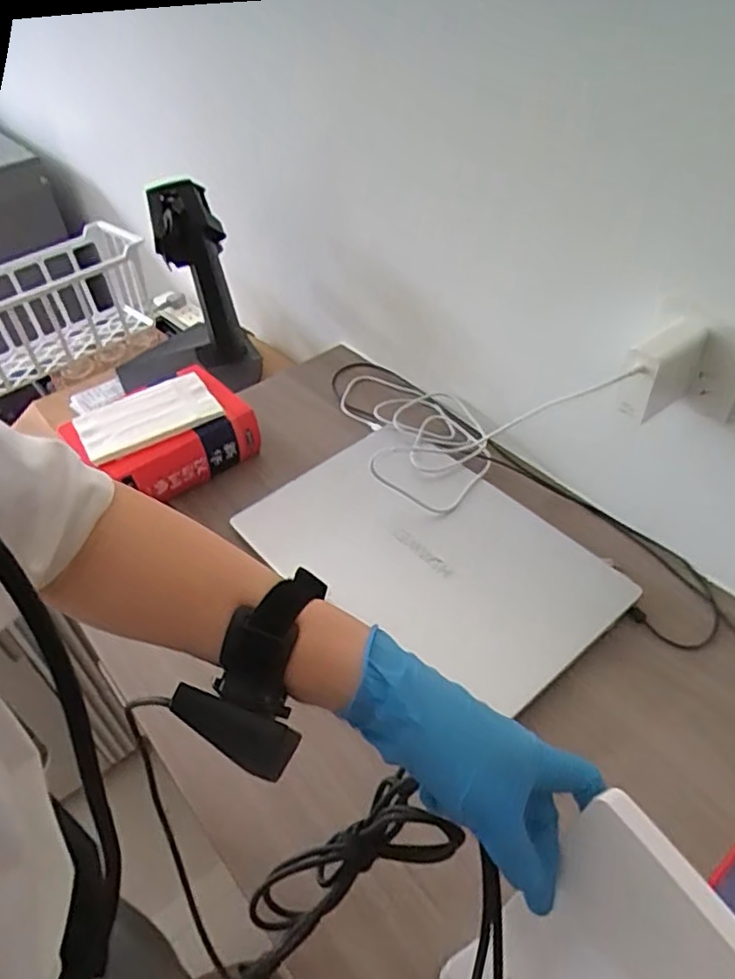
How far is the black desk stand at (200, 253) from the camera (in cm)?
96.5
